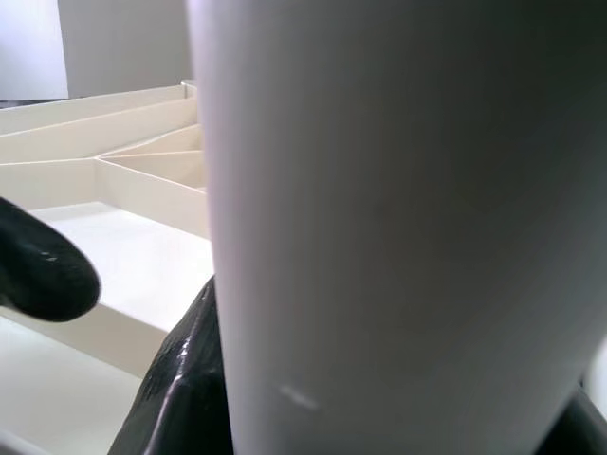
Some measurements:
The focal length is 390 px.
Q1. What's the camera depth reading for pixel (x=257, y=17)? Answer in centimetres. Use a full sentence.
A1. Measured from the camera, pixel (x=257, y=17) is 4.4 centimetres away.

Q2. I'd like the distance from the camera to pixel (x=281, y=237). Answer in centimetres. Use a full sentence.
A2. Pixel (x=281, y=237) has a depth from the camera of 5.3 centimetres.

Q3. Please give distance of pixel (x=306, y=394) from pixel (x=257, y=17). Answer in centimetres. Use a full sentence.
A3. The 3D distance between pixel (x=306, y=394) and pixel (x=257, y=17) comes to 5.4 centimetres.

